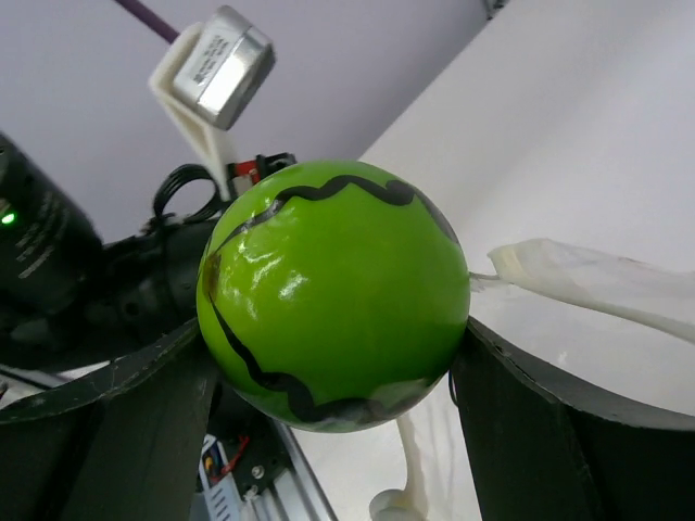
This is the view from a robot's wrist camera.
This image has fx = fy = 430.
3D distance between pixel <260, 486> and pixel <640, 288> (inches)	16.5
pixel <640, 288> camera depth (inches)	14.1
depth of pixel <591, 161> (inches)	17.9
